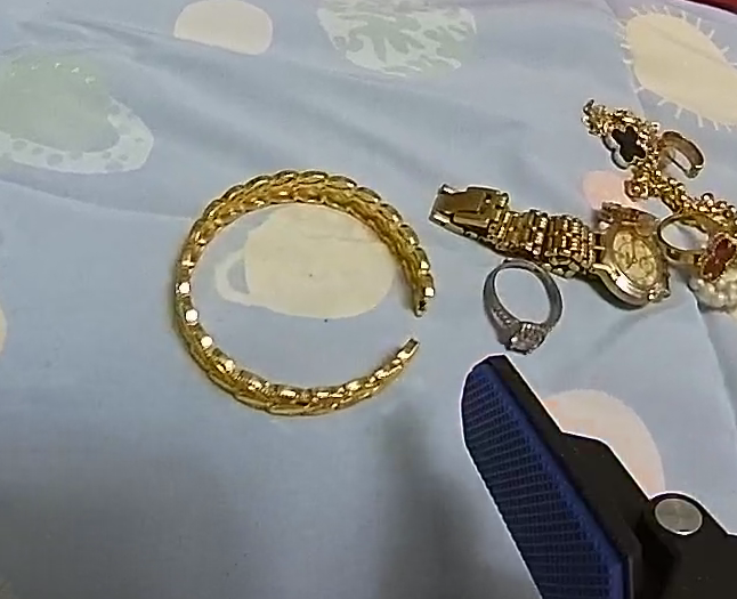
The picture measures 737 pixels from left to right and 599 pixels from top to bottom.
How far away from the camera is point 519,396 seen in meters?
0.110

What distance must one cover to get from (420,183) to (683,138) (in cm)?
10.1

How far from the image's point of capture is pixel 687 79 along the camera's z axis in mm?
235

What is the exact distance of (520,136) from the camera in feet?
0.652

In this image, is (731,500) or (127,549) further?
(731,500)

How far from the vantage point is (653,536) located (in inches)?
3.20

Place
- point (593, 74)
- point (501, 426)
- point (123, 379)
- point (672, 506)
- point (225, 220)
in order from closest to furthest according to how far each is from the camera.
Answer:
1. point (672, 506)
2. point (501, 426)
3. point (123, 379)
4. point (225, 220)
5. point (593, 74)

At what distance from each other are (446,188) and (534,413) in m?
0.088

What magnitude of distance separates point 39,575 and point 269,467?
0.159ft

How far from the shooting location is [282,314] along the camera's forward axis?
15.2cm

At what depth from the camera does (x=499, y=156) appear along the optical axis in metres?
0.192

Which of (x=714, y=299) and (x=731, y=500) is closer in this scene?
(x=731, y=500)

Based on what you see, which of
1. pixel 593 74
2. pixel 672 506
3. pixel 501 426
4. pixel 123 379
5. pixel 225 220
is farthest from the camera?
pixel 593 74

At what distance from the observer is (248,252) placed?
159 mm

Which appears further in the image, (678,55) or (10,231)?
(678,55)

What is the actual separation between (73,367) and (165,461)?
0.090ft

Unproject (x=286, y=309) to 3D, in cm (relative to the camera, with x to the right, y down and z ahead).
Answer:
(-1.8, 0.2, 15.3)

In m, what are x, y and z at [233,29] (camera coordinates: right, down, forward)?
(-0.039, -0.081, 0.198)

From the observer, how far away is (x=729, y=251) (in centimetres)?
17.8

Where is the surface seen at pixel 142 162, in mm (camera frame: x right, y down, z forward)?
(-55, -33, 165)

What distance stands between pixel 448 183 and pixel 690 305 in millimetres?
76

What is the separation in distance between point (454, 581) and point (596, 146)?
0.133 metres

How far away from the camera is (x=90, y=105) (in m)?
0.171
